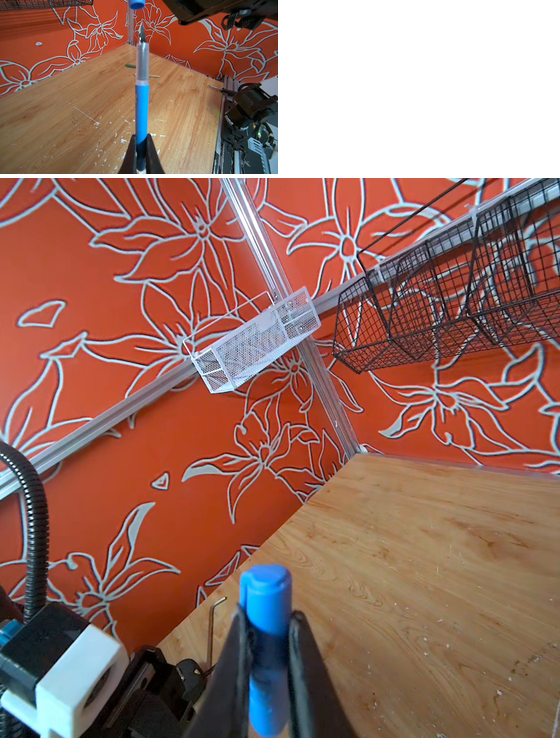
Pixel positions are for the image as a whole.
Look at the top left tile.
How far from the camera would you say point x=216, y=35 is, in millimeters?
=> 524 mm
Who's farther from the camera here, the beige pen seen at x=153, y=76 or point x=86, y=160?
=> the beige pen seen at x=153, y=76
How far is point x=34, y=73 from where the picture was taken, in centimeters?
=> 45 cm
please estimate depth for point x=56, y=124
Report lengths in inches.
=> 13 in
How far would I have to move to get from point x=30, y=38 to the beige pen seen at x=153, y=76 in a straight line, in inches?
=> 22 in
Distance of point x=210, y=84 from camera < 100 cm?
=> yes
